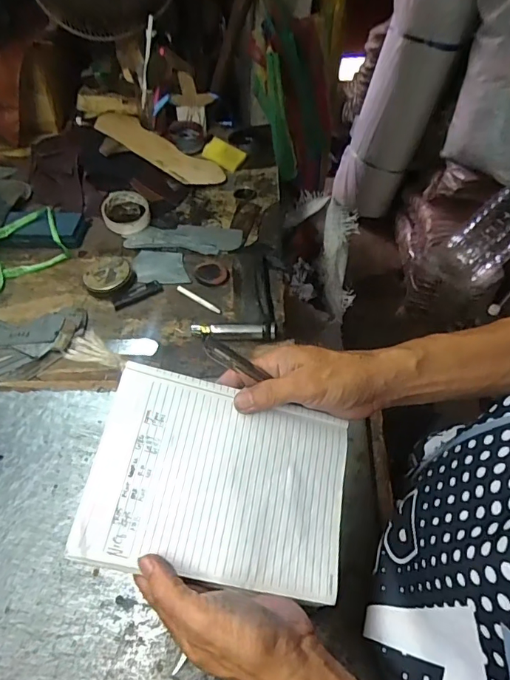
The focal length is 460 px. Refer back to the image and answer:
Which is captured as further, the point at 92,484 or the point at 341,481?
the point at 341,481

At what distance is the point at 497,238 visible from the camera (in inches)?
61.14

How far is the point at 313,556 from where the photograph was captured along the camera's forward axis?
34.8 centimetres

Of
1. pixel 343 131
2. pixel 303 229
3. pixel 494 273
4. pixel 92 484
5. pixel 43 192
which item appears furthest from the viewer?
pixel 343 131

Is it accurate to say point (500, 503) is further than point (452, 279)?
No

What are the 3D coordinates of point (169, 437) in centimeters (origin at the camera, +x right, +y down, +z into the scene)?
(-6.7, 7.6, 35.6)

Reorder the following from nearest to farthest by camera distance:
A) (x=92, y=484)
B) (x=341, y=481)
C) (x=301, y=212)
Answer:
(x=92, y=484) → (x=341, y=481) → (x=301, y=212)

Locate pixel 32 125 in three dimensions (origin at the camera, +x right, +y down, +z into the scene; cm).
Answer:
(-50.6, -48.7, 103.8)

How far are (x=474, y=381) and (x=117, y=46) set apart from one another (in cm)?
111.2

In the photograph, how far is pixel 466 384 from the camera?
0.377 metres

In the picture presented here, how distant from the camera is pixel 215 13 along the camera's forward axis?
4.221 feet

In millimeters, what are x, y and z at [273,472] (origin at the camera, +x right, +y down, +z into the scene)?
(15, 106, 367)

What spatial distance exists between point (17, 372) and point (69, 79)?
0.780 m

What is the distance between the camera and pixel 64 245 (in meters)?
0.811

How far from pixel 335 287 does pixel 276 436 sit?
72.7 cm

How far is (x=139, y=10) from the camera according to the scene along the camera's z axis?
43.23 inches

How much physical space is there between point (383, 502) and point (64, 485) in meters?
0.354

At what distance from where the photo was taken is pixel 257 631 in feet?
0.908

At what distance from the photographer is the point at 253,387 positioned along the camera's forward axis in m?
0.379

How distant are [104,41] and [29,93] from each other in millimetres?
203

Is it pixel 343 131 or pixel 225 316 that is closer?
pixel 225 316

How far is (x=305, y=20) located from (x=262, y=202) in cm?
42.1

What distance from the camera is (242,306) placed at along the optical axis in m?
0.691
